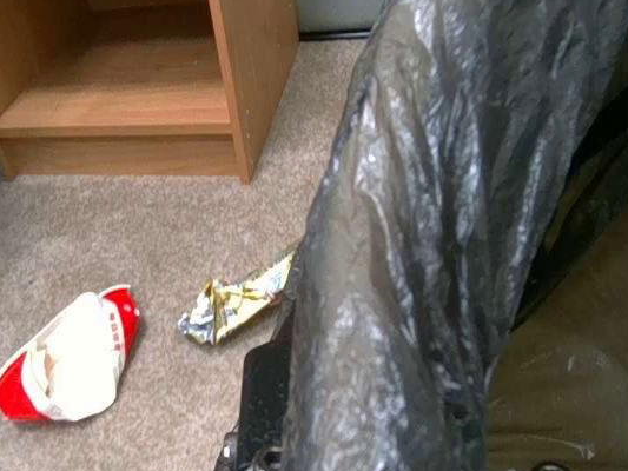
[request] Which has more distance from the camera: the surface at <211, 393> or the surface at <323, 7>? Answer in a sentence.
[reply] It would be the surface at <323, 7>.
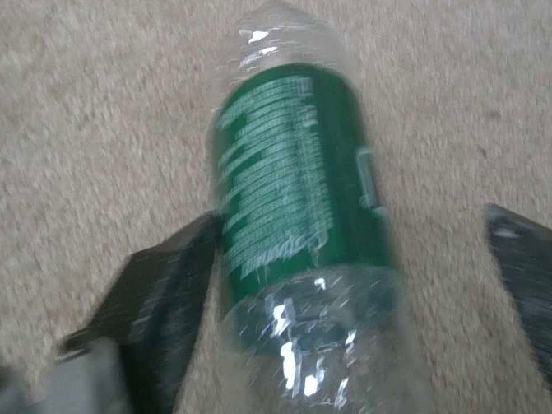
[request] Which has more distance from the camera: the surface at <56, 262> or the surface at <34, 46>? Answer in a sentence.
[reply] It would be the surface at <34, 46>.
